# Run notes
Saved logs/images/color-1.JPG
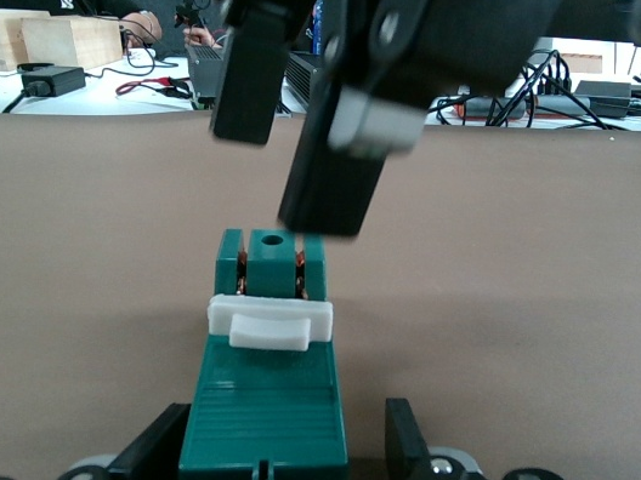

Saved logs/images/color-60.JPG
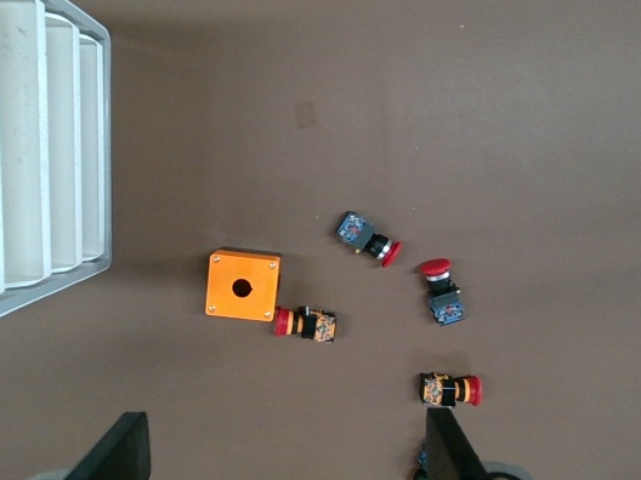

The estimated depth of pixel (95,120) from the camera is 53.5 cm.
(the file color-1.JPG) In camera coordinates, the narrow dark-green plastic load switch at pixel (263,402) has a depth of 13.0 cm.
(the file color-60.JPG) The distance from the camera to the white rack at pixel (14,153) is 41.5 cm.
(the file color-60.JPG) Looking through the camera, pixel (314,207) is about 58.3 cm away.
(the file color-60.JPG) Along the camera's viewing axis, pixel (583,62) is 56.9 cm out.
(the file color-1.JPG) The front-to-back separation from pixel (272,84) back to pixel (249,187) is 18.0 cm.
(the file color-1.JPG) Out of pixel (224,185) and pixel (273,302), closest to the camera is pixel (273,302).
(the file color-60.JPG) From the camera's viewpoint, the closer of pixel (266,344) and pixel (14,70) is pixel (14,70).
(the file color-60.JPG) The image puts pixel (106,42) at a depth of 54.3 cm.
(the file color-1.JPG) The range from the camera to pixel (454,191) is 37.7 cm.
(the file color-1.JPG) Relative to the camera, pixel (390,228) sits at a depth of 31.0 cm.
